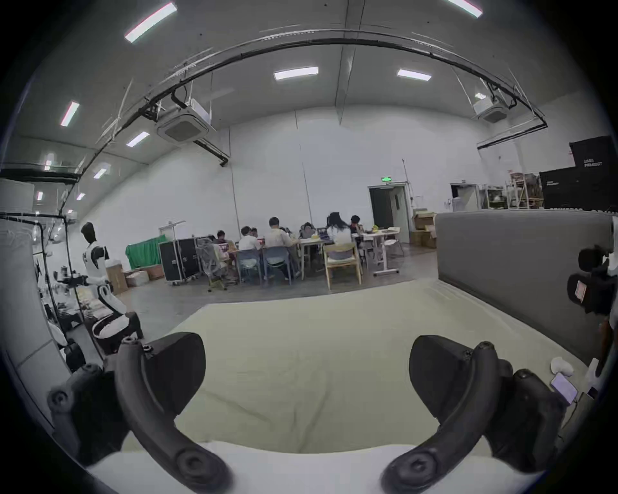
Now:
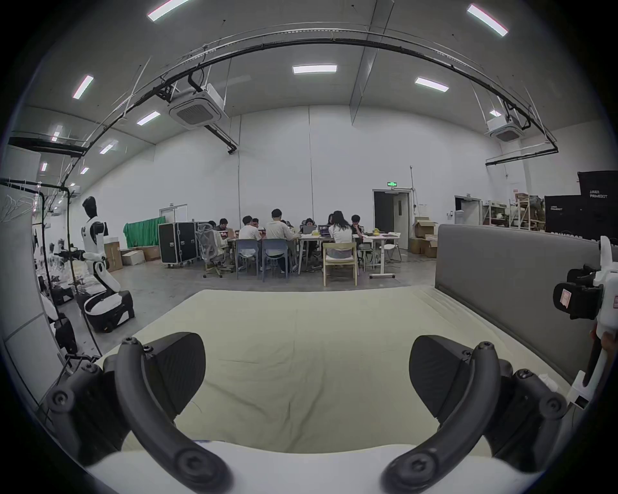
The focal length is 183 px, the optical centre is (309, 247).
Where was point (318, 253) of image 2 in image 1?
[320, 256]
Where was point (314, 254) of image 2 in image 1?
[316, 258]
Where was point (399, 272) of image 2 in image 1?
[403, 266]
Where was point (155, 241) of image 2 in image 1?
[158, 260]
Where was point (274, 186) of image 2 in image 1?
[269, 194]
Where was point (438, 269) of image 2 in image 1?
[439, 260]
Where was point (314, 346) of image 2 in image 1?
[318, 351]
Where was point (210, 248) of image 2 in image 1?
[212, 262]
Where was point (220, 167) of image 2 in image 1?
[214, 181]
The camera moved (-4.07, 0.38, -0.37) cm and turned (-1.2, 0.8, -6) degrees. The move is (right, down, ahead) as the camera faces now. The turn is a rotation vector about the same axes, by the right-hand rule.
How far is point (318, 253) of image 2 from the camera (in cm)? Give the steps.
In image 1: (320, 256)
Lens distortion: small
Corrected for the turn = (320, 256) rotated by (1.2, -0.8, 6) degrees = (317, 253)
Disparity in x = 317 - 318 = -1 px, too small to triangulate
Depth ~ 488.6 cm
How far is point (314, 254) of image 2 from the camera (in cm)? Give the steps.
In image 1: (316, 258)
Lens distortion: small
Corrected for the turn = (316, 258) rotated by (1.2, -0.8, 6) degrees = (312, 255)
Disparity in x = 312 - 314 = -2 px, too small to triangulate
Depth ~ 489.4 cm
